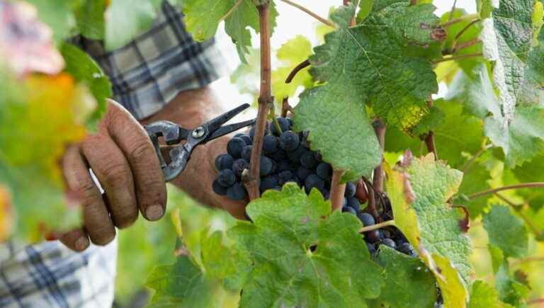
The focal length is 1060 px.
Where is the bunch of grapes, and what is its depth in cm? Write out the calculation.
Position in the image: (302, 173)
Opposite edges: (228, 143), (415, 253)
Size in pixels = √((415 - 228)² + (253 - 143)²) = 217 px
Actual size ≈ 14.7 cm
Depth = focal length × actual size / size in pixels = 1060 × 14.7 / 217 = 71.8 cm
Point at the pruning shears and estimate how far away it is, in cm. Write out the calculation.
Position in the image: (190, 138)
Opposite edges: (156, 154), (248, 107)
Size in pixels = √((248 - 156)² + (154 - 107)²) = 103 px
Actual size ≈ 7.8 cm
Depth = focal length × actual size / size in pixels = 1060 × 7.8 / 103 = 80.3 cm
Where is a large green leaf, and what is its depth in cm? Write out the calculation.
Position in the image: (382, 59)
Opposite edges: (325, 40), (435, 78)
Size in pixels = √((435 - 325)² + (78 - 40)²) = 116 px
Actual size ≈ 7.4 cm
Depth = focal length × actual size / size in pixels = 1060 × 7.4 / 116 = 67.6 cm
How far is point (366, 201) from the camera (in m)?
0.75
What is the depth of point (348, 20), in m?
0.67
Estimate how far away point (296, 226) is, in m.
0.66
